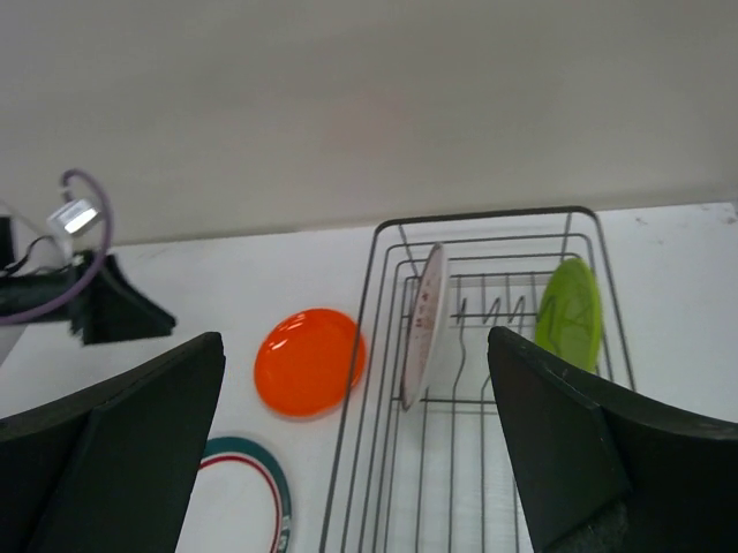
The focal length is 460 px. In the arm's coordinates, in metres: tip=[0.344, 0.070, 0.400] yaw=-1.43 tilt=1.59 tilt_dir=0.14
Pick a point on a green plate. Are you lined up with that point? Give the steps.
Green plate: pixel (570, 316)
Spot straight below the gripper: (469, 551)
Gap right in the image ≈ 0.131 m
Gap up in the image ≈ 0.176 m
Image right, in the arm's axes = (cos(yaw), sin(yaw)) = (cos(-1.43), sin(-1.43)) = (0.140, -0.990)
Image up, in the arm's axes = (-sin(yaw), cos(yaw)) = (0.990, 0.140)
Move = gap right * image right + gap up * image up = 0.131 * (0.140, -0.990) + 0.176 * (0.990, 0.140) = (0.193, -0.105) m
Goal = tip + move = (0.344, 0.070) + (0.193, -0.105) = (0.537, -0.035) m
Distance to move = sqrt(0.193^2 + (-0.105)^2) = 0.220 m
Lined up (within 0.02 m)? 0.220 >= 0.02, so no
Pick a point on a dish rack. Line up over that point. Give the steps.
Dish rack: pixel (421, 477)
Spot straight below the gripper: (469, 551)
Gap right in the image ≈ -0.041 m
Gap up in the image ≈ 0.070 m
Image right, in the arm's axes = (cos(yaw), sin(yaw)) = (cos(-1.43), sin(-1.43)) = (0.140, -0.990)
Image up, in the arm's axes = (-sin(yaw), cos(yaw)) = (0.990, 0.140)
Move = gap right * image right + gap up * image up = -0.041 * (0.140, -0.990) + 0.070 * (0.990, 0.140) = (0.064, 0.050) m
Goal = tip + move = (0.344, 0.070) + (0.064, 0.050) = (0.408, 0.120) m
Distance to move = sqrt(0.064^2 + 0.050^2) = 0.081 m
Lined up before moving (within 0.02 m)? 0.081 >= 0.02, so no
